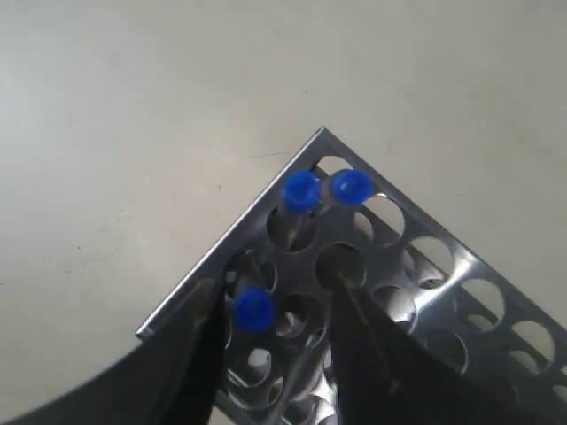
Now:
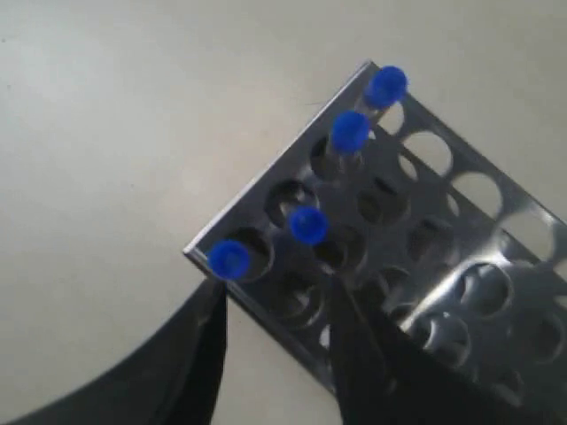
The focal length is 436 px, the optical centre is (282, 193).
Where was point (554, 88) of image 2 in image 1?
[486, 133]
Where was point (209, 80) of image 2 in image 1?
[152, 132]
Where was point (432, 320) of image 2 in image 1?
hidden
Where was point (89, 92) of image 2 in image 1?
[22, 148]
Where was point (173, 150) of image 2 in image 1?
[114, 207]
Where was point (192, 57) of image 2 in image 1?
[133, 108]
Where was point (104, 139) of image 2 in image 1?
[39, 198]
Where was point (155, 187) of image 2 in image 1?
[96, 246]
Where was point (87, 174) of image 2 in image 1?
[21, 236]
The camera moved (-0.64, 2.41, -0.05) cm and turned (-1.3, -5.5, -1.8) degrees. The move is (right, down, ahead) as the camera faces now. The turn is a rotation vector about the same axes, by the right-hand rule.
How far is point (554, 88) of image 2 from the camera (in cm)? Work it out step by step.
Same point in image 1: (486, 133)
Lens distortion: small
Corrected for the turn = (486, 133) rotated by (1.3, 5.5, 1.8) degrees = (542, 127)
Parallax in y = 127 - 88 = 39 px
Pixels from centre = 127 - 193 = -66 px
Depth = (focal length * move down - pixels from centre * move ahead) / parallax = (436 * 2.41 - (-66) * (-0.05)) / 39 = (1050.76 - 3.3) / 39 = 1047.46 / 39 = 26.9 cm
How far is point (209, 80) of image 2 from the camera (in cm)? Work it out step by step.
Same point in image 1: (152, 132)
Lens distortion: small
Corrected for the turn = (152, 132) rotated by (1.3, 5.5, 1.8) degrees = (198, 120)
Parallax in y = 120 - 80 = 40 px
Pixels from centre = 120 - 193 = -73 px
Depth = (focal length * move down - pixels from centre * move ahead) / parallax = (436 * 2.41 - (-73) * (-0.05)) / 40 = (1050.76 - 3.65) / 40 = 1047.11 / 40 = 26.2 cm
